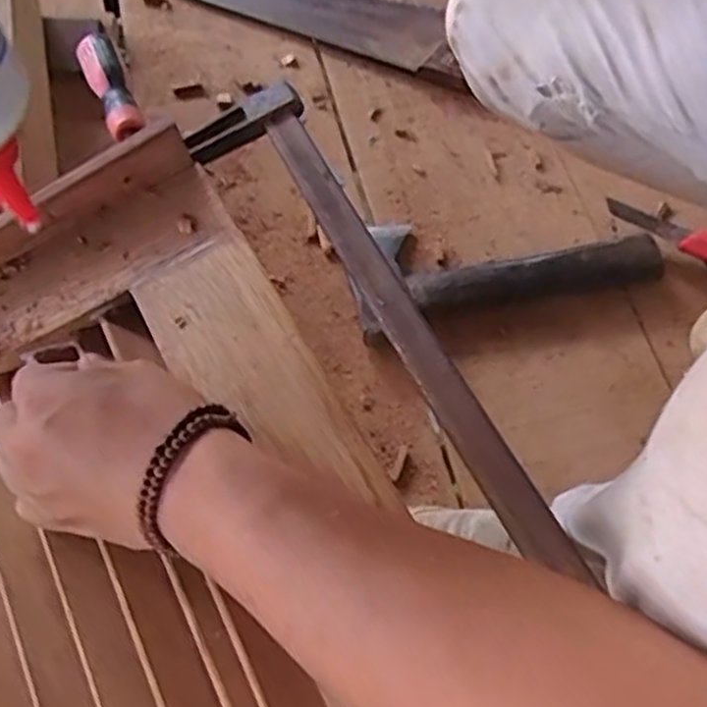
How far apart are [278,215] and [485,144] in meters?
0.214

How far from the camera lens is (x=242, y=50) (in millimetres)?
793

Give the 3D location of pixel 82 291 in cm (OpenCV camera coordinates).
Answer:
(-15.2, -3.5, 41.9)

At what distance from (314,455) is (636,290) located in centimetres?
41.4

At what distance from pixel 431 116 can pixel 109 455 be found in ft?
1.791

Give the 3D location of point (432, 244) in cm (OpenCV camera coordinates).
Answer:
(7.1, -9.8, 68.7)

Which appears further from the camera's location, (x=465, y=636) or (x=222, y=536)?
(x=222, y=536)

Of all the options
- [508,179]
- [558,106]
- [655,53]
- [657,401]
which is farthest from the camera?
[508,179]

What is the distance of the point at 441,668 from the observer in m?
0.216

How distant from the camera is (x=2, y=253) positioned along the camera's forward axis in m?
0.428

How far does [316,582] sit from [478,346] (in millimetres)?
409

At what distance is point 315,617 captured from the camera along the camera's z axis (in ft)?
0.828

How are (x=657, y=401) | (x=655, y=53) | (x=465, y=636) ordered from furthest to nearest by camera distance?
(x=657, y=401), (x=655, y=53), (x=465, y=636)

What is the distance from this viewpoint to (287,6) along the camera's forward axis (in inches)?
32.40

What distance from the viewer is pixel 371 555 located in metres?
0.252

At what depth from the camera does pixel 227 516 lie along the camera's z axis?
0.919 ft

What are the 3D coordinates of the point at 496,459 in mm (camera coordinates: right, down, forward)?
(68, 51, 365)

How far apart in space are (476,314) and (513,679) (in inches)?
17.83

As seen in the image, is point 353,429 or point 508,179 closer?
point 353,429

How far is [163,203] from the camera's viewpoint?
43.8 centimetres

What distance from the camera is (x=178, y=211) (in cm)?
43.3

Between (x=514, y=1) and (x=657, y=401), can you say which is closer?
(x=514, y=1)

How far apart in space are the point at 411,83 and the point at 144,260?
0.440 m
